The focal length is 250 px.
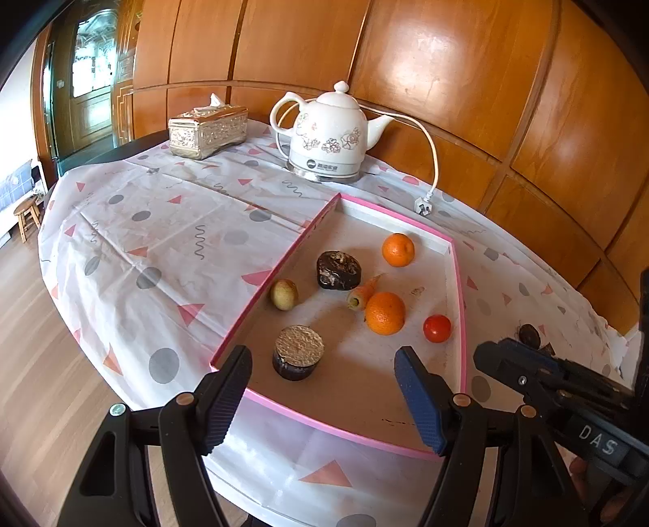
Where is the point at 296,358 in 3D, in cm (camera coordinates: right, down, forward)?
(-1.7, 5.2, 16.4)

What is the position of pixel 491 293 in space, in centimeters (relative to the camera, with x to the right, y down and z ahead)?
(25.8, 1.7, 31.9)

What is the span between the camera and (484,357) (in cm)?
11.7

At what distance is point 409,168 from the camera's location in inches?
19.37

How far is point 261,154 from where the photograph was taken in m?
0.48

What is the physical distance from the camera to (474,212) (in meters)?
0.46

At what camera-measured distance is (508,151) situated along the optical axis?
35.8cm

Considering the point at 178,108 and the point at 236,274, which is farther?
the point at 178,108

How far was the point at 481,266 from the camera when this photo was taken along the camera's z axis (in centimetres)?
35.9

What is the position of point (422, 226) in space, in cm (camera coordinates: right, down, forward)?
(14.5, -8.2, 33.6)

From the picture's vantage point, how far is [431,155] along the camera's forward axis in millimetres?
451

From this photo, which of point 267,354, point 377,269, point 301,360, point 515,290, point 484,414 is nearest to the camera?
point 484,414

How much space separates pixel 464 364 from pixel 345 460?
127 millimetres

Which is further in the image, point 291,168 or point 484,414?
point 291,168

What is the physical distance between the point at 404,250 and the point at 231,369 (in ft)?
0.78

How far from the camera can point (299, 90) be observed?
19.12 inches

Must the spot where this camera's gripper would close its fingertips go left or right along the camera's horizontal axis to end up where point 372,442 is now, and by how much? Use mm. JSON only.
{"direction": "right", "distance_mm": 32}

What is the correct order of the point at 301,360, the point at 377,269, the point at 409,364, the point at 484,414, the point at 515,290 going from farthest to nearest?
the point at 515,290 > the point at 377,269 > the point at 301,360 > the point at 409,364 > the point at 484,414

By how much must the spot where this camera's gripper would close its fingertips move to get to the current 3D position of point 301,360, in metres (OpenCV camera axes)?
(-0.014, 0.019, 0.034)

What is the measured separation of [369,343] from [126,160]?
0.66 meters

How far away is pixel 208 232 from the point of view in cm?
28.2

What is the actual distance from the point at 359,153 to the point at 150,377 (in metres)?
0.46

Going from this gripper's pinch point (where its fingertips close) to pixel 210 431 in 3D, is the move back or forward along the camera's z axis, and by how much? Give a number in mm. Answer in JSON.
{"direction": "back", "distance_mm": 68}

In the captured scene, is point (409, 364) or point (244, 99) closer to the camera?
point (409, 364)

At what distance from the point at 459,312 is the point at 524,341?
0.507ft

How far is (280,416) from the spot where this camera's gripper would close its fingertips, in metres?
0.07

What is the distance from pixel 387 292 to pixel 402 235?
0.329ft
